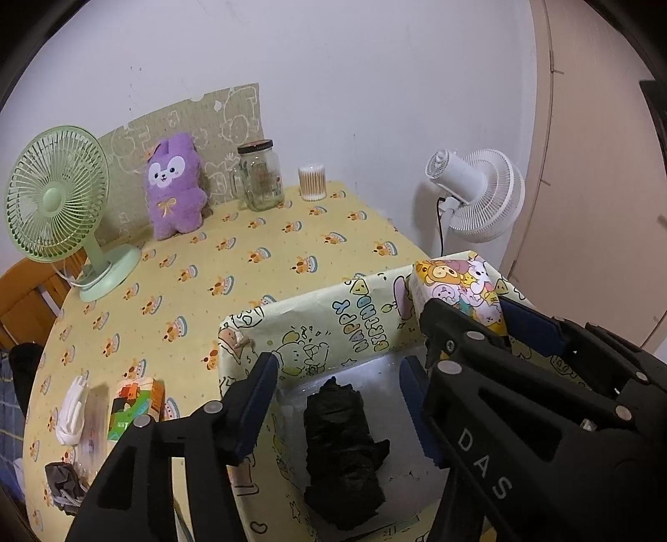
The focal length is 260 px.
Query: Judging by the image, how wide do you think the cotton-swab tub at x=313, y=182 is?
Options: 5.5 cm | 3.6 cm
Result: 5.5 cm
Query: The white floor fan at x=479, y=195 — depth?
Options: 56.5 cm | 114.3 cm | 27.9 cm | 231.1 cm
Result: 56.5 cm
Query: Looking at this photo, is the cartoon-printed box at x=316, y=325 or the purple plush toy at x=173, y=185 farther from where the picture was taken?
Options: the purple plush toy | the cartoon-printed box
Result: the purple plush toy
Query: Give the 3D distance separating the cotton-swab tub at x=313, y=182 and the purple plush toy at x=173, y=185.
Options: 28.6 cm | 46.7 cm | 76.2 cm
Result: 28.6 cm
